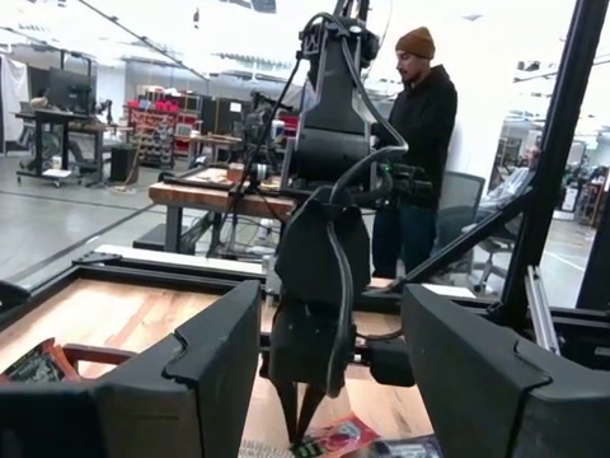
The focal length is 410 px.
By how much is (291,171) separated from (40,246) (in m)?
3.316

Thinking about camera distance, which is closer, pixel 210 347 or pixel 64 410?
pixel 64 410

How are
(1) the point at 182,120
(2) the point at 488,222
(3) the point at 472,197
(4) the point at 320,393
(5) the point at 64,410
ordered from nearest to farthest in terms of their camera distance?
(5) the point at 64,410 < (4) the point at 320,393 < (2) the point at 488,222 < (3) the point at 472,197 < (1) the point at 182,120

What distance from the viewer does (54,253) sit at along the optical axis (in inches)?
114.64

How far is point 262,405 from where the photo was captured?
0.415 metres

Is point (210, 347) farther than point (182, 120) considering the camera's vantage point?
No

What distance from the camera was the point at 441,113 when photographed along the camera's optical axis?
1.806m

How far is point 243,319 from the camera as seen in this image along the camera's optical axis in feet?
0.265

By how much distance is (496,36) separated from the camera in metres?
4.228

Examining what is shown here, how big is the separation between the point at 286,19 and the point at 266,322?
498.4 cm

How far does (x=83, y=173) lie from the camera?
5078mm

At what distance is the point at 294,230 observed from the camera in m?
0.269

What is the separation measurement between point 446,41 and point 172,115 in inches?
125.22

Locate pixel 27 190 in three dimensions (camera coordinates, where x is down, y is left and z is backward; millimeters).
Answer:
(-427, 3060, -4478)

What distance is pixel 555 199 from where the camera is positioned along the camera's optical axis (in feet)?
2.112

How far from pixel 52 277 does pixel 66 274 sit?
0.97 inches

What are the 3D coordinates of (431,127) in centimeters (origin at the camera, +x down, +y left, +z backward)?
(-44.1, -55.2, -179.8)

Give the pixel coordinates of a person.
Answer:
(421, 127)
